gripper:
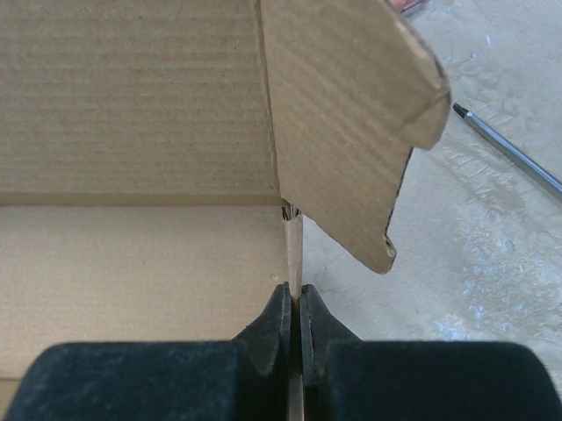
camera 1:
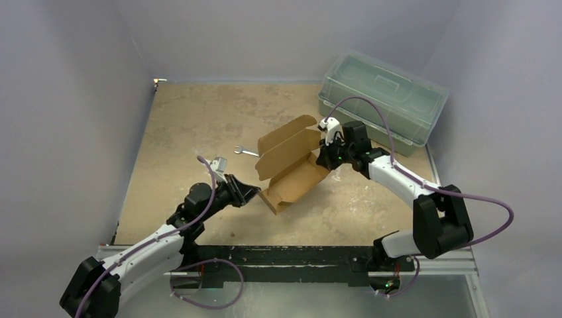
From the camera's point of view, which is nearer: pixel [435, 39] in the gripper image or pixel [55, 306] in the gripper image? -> pixel [55, 306] in the gripper image
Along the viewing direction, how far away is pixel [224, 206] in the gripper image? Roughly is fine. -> 18 cm
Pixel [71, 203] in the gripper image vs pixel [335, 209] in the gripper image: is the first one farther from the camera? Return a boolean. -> true
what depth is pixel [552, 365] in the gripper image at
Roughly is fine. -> 20 cm
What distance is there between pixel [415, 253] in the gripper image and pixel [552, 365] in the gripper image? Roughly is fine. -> 9 cm
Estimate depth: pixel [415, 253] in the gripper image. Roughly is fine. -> 22 cm
